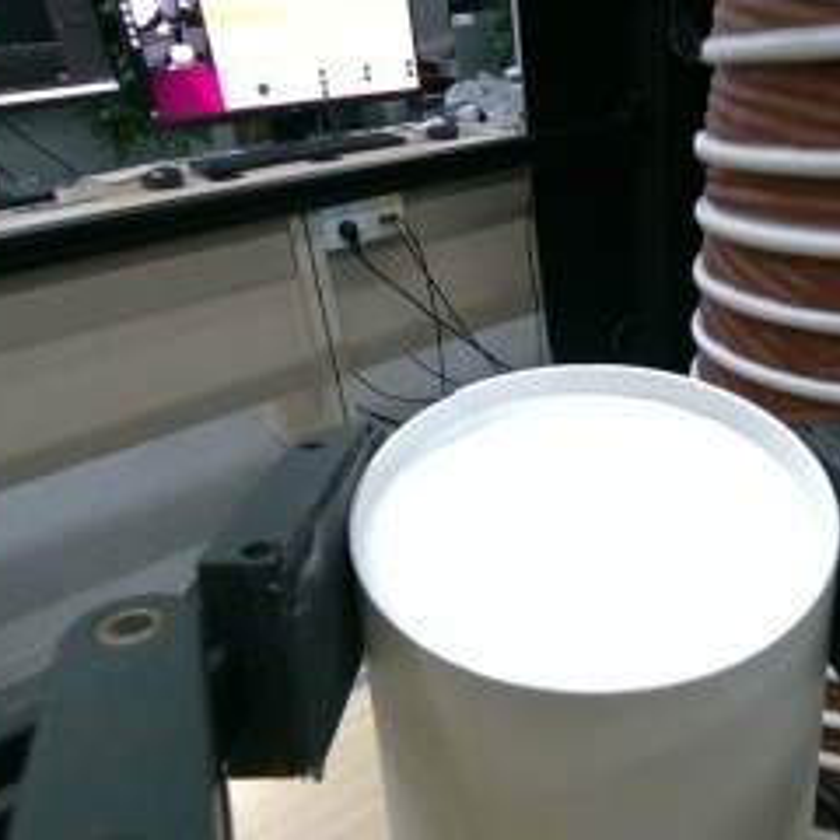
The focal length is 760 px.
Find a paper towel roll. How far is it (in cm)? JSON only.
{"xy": [593, 516], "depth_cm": 8.9}
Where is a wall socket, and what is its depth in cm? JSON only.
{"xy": [372, 225], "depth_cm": 147.2}
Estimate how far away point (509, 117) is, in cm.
164.7
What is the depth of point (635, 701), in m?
0.069
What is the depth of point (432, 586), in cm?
8.1
